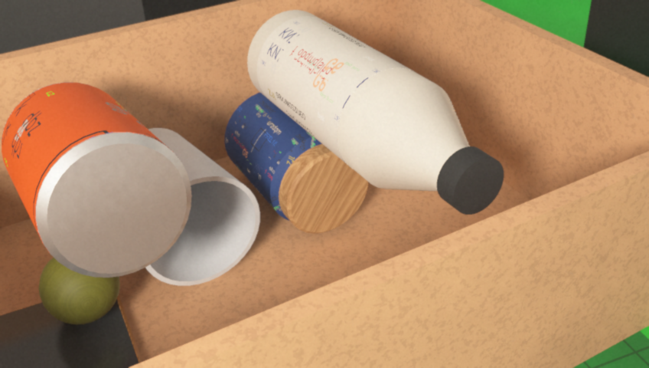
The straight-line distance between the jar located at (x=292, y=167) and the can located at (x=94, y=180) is fifteen centimetres.
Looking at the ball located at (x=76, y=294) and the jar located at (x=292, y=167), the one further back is the jar.
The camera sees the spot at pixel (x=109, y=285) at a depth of thirty-nine centimetres.
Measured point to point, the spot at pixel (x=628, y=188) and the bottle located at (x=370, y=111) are thirteen centimetres apart.
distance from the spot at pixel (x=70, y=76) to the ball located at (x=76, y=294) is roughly sixteen centimetres
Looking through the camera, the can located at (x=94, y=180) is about thirty-three centimetres away.
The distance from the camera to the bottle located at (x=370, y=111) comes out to thirty-six centimetres.
